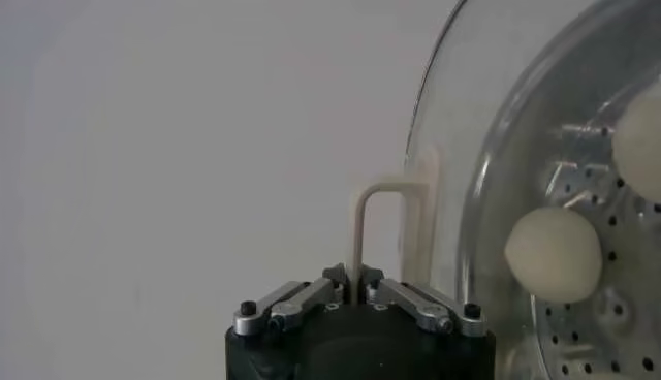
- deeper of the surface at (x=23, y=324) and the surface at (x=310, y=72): The surface at (x=23, y=324).
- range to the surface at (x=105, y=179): 524 mm.
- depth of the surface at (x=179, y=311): 565 mm.
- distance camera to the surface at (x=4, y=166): 541 mm.
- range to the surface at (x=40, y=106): 512 mm.
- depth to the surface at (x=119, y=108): 497 mm.
